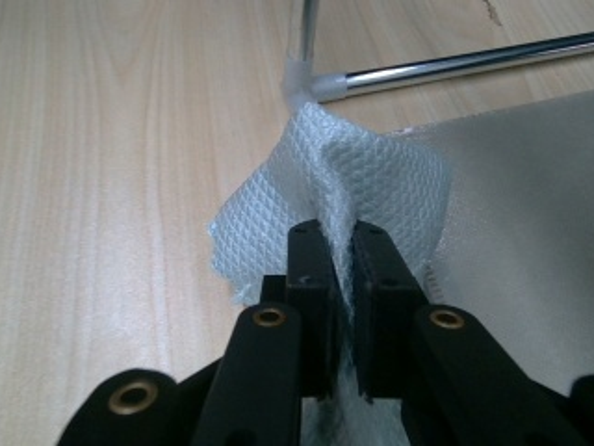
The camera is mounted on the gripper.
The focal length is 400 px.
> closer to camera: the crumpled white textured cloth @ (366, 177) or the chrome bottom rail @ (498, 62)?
The crumpled white textured cloth sits closer.
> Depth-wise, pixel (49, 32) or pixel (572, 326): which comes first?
The closer one is pixel (572, 326).
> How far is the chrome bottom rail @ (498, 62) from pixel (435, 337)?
Just about 18.3 centimeters.
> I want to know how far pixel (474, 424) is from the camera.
Around 4.8 centimeters.
